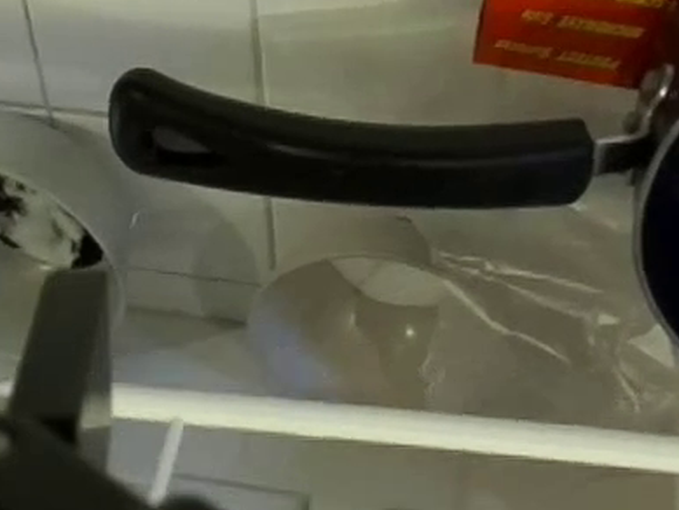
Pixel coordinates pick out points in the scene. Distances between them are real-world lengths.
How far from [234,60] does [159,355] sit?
20.3cm

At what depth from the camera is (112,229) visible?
2.077 feet

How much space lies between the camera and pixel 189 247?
0.696 meters

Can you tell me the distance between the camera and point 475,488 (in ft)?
2.138

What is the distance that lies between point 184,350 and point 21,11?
0.223 metres

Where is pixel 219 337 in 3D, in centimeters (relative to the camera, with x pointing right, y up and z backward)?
(-6.9, -4.6, -72.2)

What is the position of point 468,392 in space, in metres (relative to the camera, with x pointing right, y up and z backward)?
(0.058, -0.062, -0.606)

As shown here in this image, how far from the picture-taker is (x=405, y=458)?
66.8 cm

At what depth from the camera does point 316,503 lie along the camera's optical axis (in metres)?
0.650

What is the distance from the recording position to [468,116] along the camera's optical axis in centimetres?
58.8

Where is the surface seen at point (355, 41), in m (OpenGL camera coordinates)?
(0.007, 0.096, -0.572)

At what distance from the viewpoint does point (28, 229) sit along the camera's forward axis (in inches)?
27.17

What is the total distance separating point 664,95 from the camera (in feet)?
1.389

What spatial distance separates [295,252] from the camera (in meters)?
0.620
